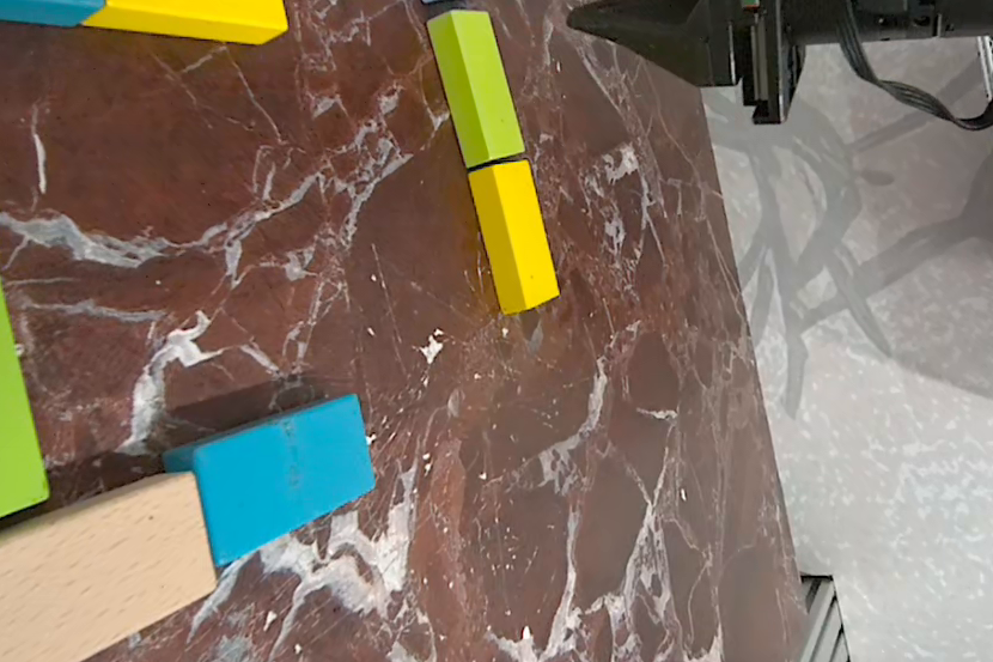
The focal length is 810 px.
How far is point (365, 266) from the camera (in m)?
0.289
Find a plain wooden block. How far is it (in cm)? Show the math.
Location: (7, 606)
Edges: (30, 521), (80, 661)
Span in pixels = √((80 - 30)² + (661 - 521)²) = 149 px
Actual span ≈ 3.0 cm
Depth = focal length × actual span / span in pixels = 810 × 3.0 / 149 = 16.3 cm
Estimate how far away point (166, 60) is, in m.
0.232
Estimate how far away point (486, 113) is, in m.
0.347
